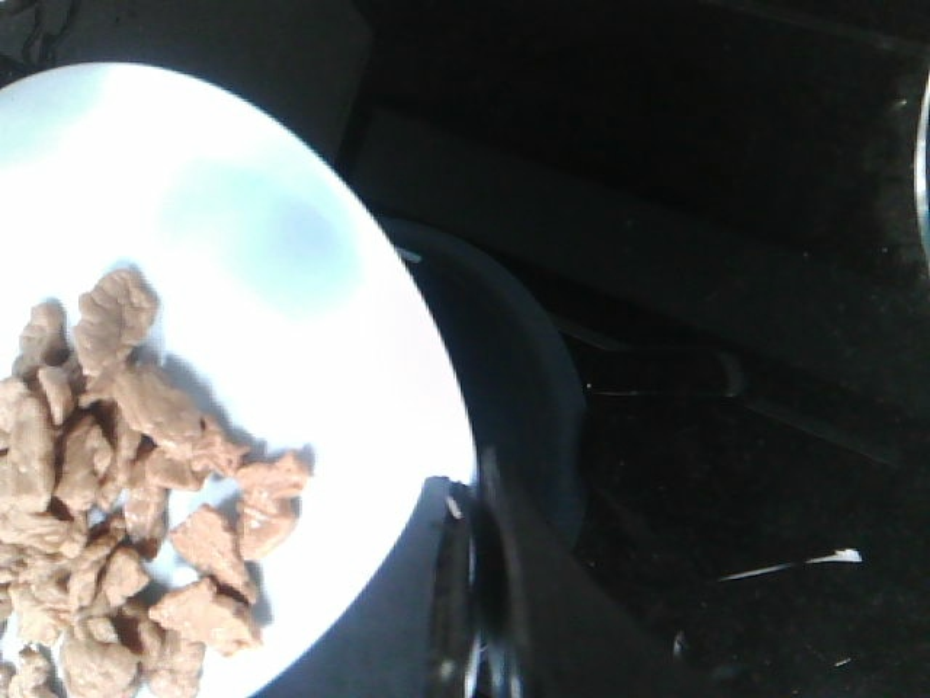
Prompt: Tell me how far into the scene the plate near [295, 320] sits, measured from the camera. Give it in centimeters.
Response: Roughly 15.1 centimeters.

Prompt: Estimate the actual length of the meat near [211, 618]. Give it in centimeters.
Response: Roughly 2.2 centimeters.

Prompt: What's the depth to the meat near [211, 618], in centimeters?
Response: Roughly 16.3 centimeters.

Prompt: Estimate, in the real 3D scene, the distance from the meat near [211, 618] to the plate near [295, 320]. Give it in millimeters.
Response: Roughly 71 millimeters.

